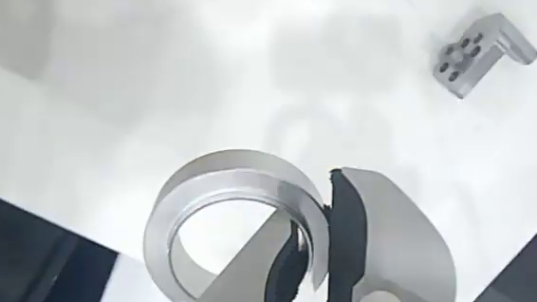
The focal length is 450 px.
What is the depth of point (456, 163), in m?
0.272
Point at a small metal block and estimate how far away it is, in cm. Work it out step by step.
Position in the image: (490, 36)
Edges: (449, 90), (517, 29)
Apparent size = sqrt((517 - 449)^2 + (90 - 29)^2) = 91 px
Real size: about 4.5 cm
Depth = focal length * real size / apparent size = 450 * 4.5 / 91 = 22.3 cm
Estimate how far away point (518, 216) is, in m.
0.286
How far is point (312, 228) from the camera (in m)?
0.124
